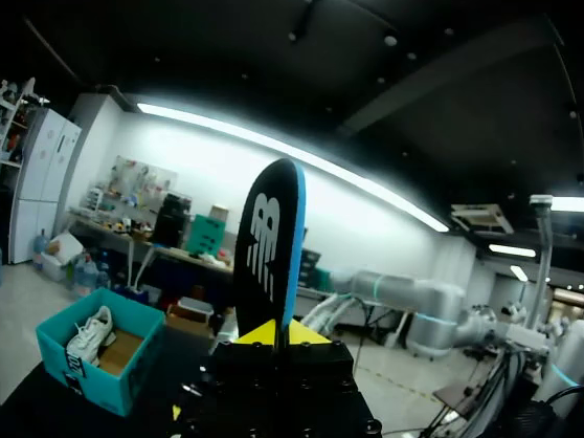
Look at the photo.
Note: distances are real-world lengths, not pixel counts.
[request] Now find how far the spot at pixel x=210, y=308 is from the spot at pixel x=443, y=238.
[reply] 5.06 metres
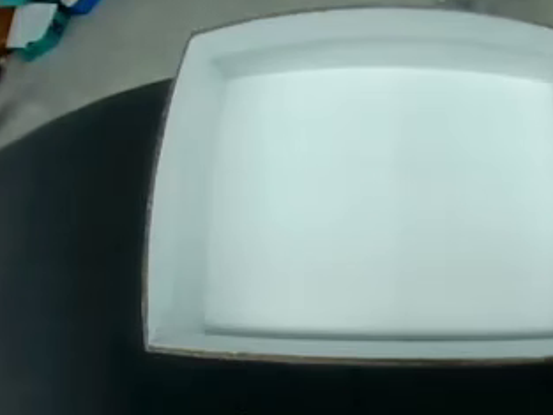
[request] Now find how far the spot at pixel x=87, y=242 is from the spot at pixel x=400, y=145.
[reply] 0.40 metres
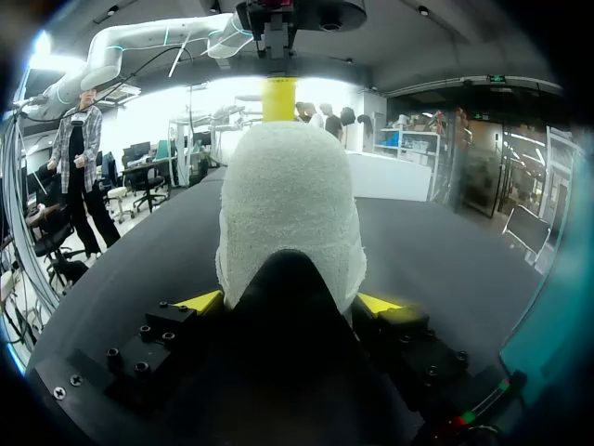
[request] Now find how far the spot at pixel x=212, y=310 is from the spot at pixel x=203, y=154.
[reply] 4.22 metres
